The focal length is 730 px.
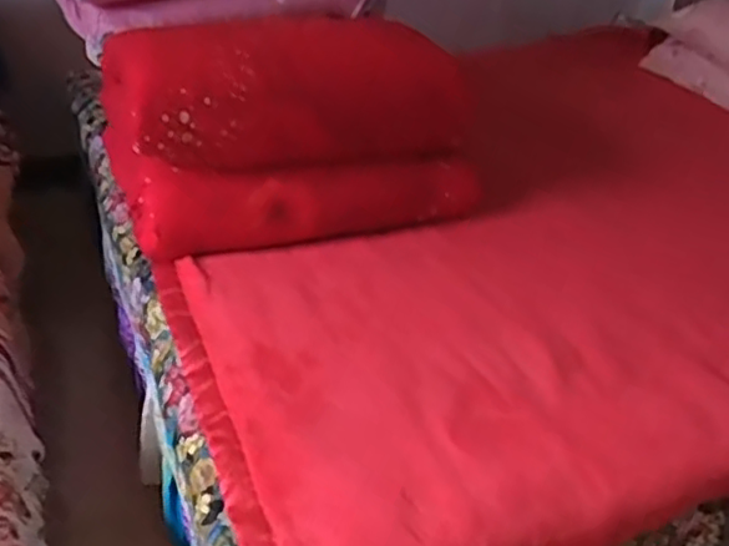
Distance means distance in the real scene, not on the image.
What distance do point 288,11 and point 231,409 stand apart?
0.889 meters

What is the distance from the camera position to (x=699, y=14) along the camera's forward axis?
219.5 centimetres

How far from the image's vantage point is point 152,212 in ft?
3.959

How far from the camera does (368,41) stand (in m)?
1.487

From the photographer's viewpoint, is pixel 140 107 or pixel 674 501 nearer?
pixel 674 501

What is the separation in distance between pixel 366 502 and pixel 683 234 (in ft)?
3.266

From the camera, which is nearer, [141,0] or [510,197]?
[141,0]

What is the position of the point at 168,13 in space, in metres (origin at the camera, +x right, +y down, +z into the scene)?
(-0.387, -0.514, 1.452)

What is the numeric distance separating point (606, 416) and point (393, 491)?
1.146ft

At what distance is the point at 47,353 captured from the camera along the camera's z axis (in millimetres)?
2325

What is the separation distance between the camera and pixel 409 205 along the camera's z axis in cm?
140.1

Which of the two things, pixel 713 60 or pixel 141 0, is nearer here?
pixel 141 0

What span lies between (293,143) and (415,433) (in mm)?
542

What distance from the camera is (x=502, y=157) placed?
1.521 metres

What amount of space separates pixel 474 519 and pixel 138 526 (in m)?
1.392

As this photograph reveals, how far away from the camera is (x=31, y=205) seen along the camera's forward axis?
7.555 feet

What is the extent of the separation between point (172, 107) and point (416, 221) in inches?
20.37

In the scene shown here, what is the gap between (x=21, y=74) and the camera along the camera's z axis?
219.0 centimetres

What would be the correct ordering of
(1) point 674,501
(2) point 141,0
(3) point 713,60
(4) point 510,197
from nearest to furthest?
1. (1) point 674,501
2. (2) point 141,0
3. (4) point 510,197
4. (3) point 713,60

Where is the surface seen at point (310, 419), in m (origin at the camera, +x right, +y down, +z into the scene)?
(-0.072, 0.196, 0.981)

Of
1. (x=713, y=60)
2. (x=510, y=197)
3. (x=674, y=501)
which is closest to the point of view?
(x=674, y=501)

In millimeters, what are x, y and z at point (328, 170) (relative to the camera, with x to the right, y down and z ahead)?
(-62, -178, 1268)

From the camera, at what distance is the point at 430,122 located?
1.523m
